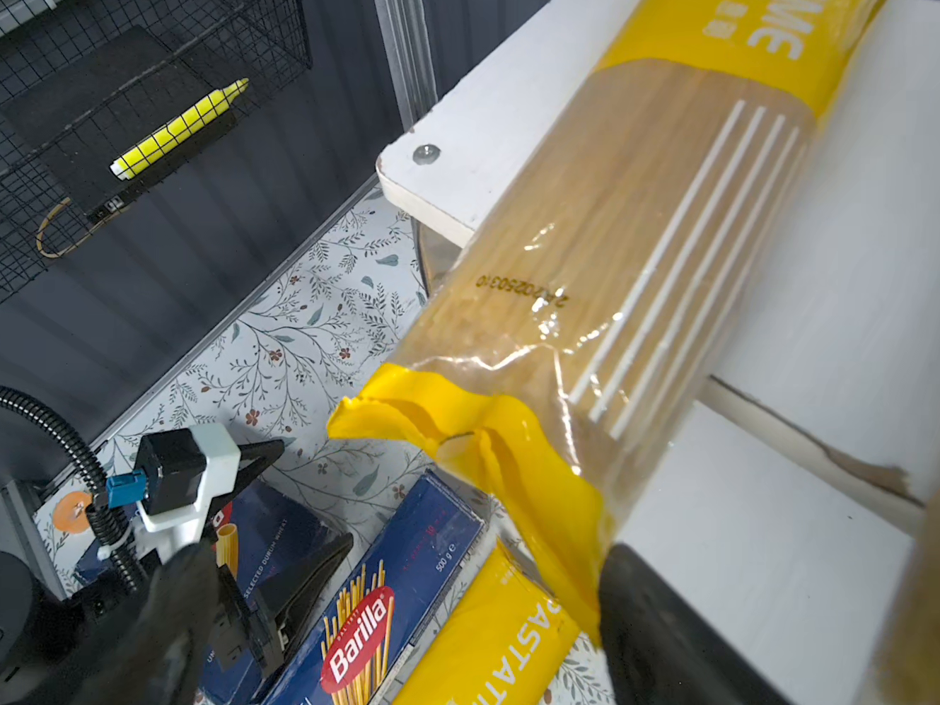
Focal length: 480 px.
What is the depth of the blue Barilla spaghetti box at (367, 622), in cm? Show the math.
Real size ≈ 7.0 cm
Endpoints: (335, 599), (406, 650)
Apparent size = √((406 - 335)² + (650 - 599)²) = 87 px
Depth = focal length × real size / apparent size = 480 × 7.0 / 87 = 38.6 cm
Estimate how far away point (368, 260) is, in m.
0.639
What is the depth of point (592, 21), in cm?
23.3
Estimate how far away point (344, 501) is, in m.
0.483
